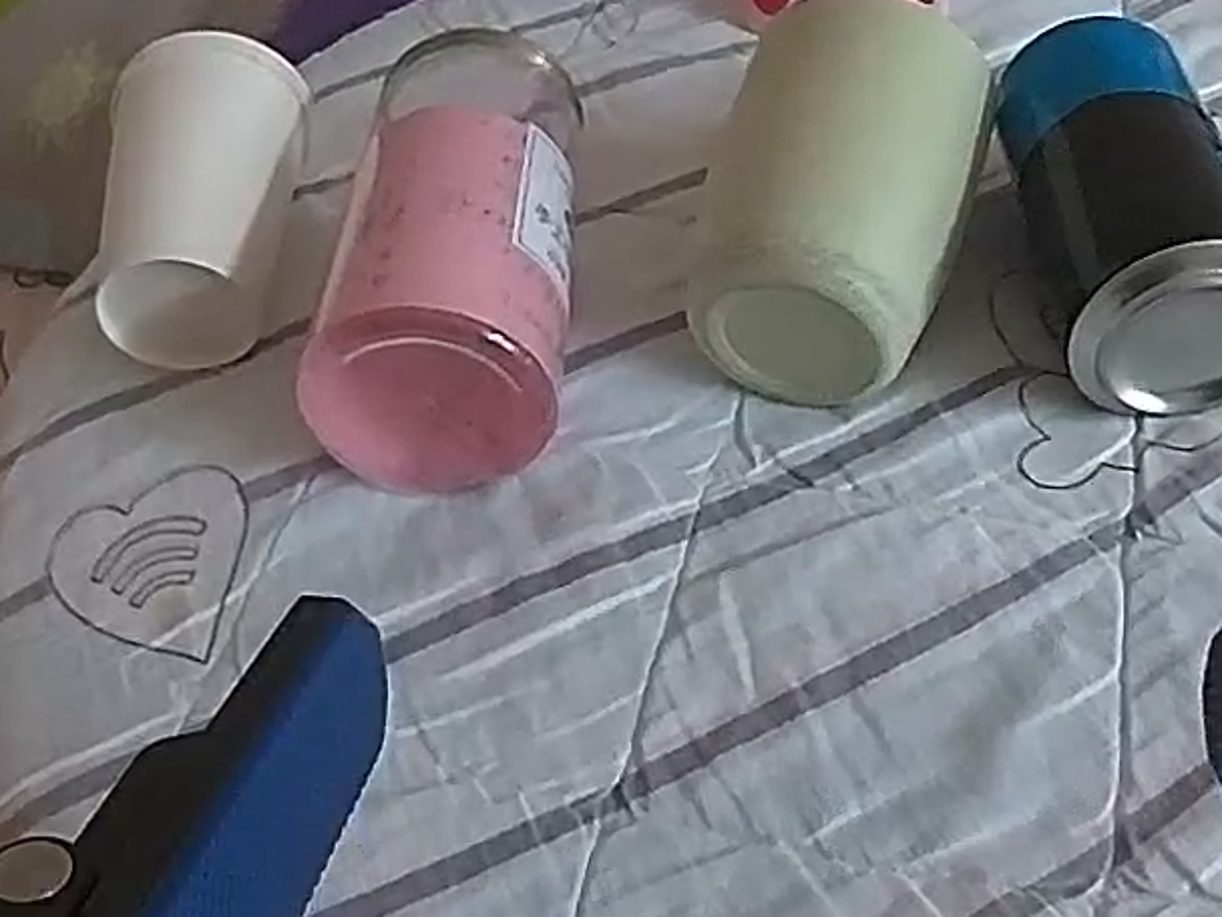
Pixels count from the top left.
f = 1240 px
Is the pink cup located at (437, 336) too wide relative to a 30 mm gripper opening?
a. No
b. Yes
b
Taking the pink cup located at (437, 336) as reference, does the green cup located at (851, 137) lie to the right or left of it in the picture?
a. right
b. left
a
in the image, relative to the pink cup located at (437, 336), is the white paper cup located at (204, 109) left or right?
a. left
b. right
a
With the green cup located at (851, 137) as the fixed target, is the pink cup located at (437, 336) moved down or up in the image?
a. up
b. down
a
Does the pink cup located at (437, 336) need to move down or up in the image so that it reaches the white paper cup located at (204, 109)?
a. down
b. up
b
